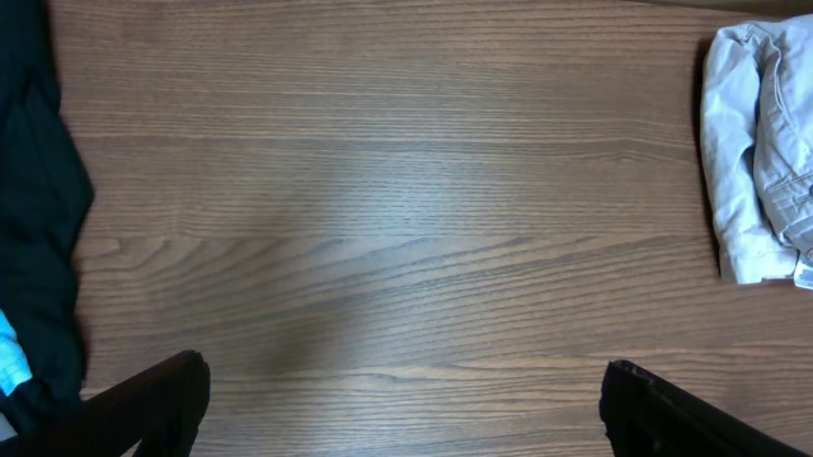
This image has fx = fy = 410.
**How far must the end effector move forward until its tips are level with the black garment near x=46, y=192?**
Looks like 23.2 cm.

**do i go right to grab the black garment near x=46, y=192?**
no

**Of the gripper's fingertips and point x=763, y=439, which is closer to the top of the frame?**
The gripper's fingertips are closer to the top edge than point x=763, y=439.

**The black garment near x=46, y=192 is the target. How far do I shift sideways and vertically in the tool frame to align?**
Go 28.7 cm left and 4.4 cm down.

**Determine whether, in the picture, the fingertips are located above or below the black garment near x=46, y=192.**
In the picture, the fingertips are below the black garment near x=46, y=192.

